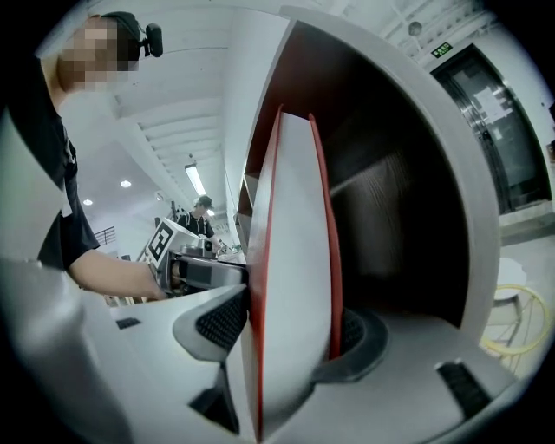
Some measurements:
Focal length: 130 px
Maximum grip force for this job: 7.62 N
Prompt: Which is closer: pixel (207, 152), the book located at (295, 259)?
Response: the book located at (295, 259)

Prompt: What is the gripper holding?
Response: A white object with red edges, like a book

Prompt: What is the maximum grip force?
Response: 7.62 N

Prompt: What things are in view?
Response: A red-edged white object like a book, gripper fingers, a dark open compartment, people, a glass door and a yellow hose or cable are in view.

Prompt: From the camera, how far is pixel (165, 160)? I need it in millimetres.
Response: 1772mm

Prompt: Figure out the depth difference between pixel (237, 280) and the closer pixel (294, 261)
I need it in millimetres.
Response: 66mm

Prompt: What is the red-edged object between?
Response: The red-edged white object is between the two dark-padded gripper fingers.

Prompt: Which is the more faraway one, pixel (225, 267) or pixel (274, 246)?
Response: pixel (225, 267)

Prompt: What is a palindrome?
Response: A palindrome is a word or phrase that reads the same forwards and backwards.

